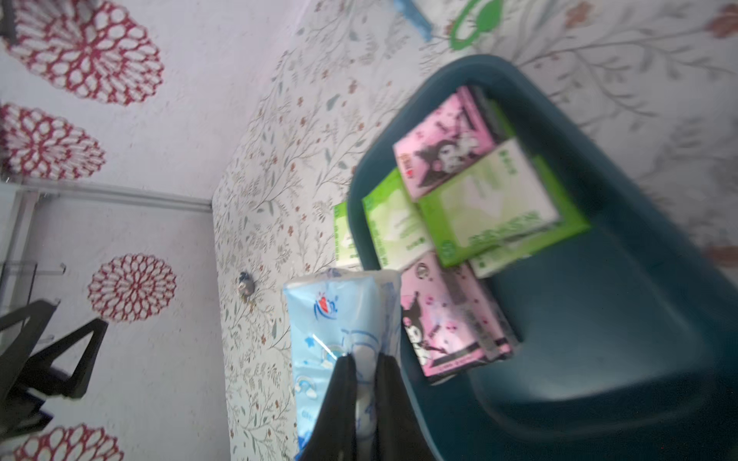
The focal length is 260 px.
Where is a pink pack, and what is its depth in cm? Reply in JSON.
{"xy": [447, 143], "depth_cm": 18.0}
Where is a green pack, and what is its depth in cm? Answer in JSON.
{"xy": [401, 237], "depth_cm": 20.3}
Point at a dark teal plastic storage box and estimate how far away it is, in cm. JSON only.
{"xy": [616, 385], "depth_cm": 15.3}
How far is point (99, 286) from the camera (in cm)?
61.8
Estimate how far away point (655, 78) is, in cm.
15.3
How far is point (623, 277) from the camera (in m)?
0.154
